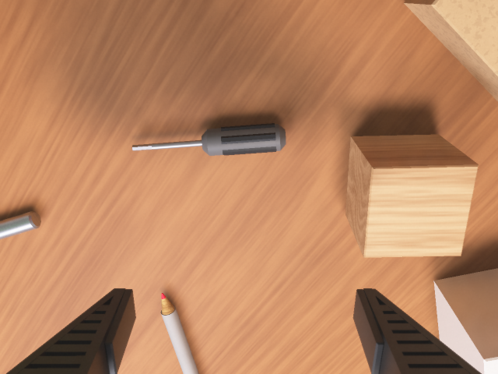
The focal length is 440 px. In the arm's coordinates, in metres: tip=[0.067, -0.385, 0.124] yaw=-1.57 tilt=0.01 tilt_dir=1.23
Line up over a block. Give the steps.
Block: at (408, 195)
Where the gripper would land: (247, 190)
Offset right in the image ≈ 0.071 m
Offset up in the image ≈ 0.018 m
Image right, in the arm's axes = (cos(yaw), sin(yaw)) = (cos(-1.57), sin(-1.57)) = (0.001, -1.000)
Image up, in the arm's axes = (-sin(yaw), cos(yaw)) = (1.000, 0.001)
Move = offset right · image right + offset up · image up = 0.071 · (0.001, -1.000) + 0.018 · (1.000, 0.001) = (0.018, -0.071) m
New position = tip + move = (0.067, -0.385) + (0.018, -0.071) = (0.085, -0.456) m
Distance to move = √(0.018² + (-0.071)²) = 0.073 m
Already lined up (within 0.02 m)? 0.073 ≥ 0.02, so no
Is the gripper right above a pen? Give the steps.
Pen: at (177, 336)
Where the gripper would land: (247, 190)
Offset right in the image ≈ -0.042 m
Offset up in the image ≈ -0.093 m
Image right, in the arm's axes = (cos(yaw), sin(yaw)) = (cos(-1.57), sin(-1.57)) = (0.001, -1.000)
Image up, in the arm's axes = (-sin(yaw), cos(yaw)) = (1.000, 0.001)
Move = offset right · image right + offset up · image up = -0.042 · (0.001, -1.000) + (-0.093) · (1.000, 0.001) = (-0.093, 0.042) m
New position = tip + move = (0.067, -0.385) + (-0.093, 0.042) = (-0.026, -0.343) m
Distance to move = √((-0.093)² + 0.042²) = 0.102 m
Lined up (within 0.02 m)? 0.102 ≥ 0.02, so no
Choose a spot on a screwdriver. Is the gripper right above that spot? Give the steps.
Screwdriver: at (232, 140)
Where the gripper would land: (247, 190)
Offset right in the image ≈ -0.007 m
Offset up in the image ≈ 0.033 m
Image right, in the arm's axes = (cos(yaw), sin(yaw)) = (cos(-1.57), sin(-1.57)) = (0.001, -1.000)
Image up, in the arm's axes = (-sin(yaw), cos(yaw)) = (1.000, 0.001)
Move = offset right · image right + offset up · image up = -0.007 · (0.001, -1.000) + 0.033 · (1.000, 0.001) = (0.033, 0.007) m
New position = tip + move = (0.067, -0.385) + (0.033, 0.007) = (0.100, -0.378) m
Distance to move = √(0.033² + 0.007²) = 0.034 m
Lined up (within 0.02 m)? 0.034 ≥ 0.02, so no
